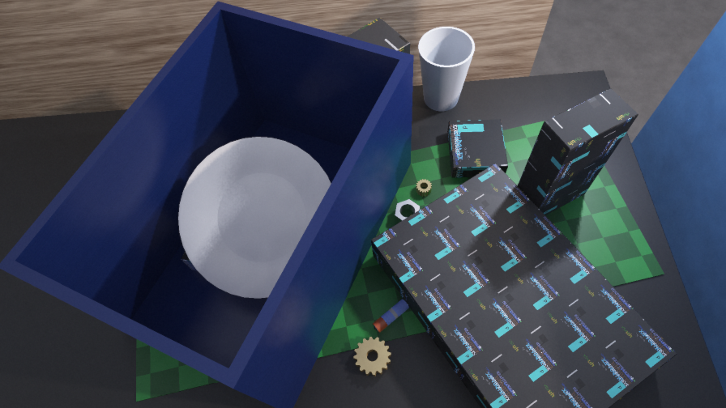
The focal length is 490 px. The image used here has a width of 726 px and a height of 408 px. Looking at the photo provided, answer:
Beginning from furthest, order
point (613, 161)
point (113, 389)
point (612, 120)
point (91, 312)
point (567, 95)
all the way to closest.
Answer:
point (567, 95) > point (613, 161) > point (113, 389) > point (612, 120) > point (91, 312)

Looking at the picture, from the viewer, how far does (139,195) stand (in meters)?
0.575

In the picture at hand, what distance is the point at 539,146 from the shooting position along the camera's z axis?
56.3 cm

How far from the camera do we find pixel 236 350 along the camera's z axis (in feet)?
2.009

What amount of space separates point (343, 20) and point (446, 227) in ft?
2.004

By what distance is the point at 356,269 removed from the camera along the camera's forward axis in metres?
0.634

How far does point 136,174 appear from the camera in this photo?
558 mm

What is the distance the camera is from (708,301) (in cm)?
79.4

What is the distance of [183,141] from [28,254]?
0.219 metres

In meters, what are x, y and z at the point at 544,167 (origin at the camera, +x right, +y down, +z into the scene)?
(0.214, -0.043, 0.574)

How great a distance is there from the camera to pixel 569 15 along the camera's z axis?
1708mm

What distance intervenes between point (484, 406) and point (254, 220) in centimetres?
35.2

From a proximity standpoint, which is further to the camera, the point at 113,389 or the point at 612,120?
the point at 113,389

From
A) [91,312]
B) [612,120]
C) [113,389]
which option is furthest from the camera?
[113,389]

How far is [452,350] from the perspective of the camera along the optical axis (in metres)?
0.543

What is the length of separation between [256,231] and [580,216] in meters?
0.439

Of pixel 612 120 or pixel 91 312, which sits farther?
pixel 612 120

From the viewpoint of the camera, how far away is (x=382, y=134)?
52.8cm

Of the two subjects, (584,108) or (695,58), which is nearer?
(584,108)

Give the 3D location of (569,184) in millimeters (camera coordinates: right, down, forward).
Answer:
(259, -25, 609)

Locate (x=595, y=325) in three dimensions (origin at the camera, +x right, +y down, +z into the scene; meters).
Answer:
(0.262, 0.136, 0.545)

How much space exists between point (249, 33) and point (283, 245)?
0.271m

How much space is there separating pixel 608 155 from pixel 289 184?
396 millimetres
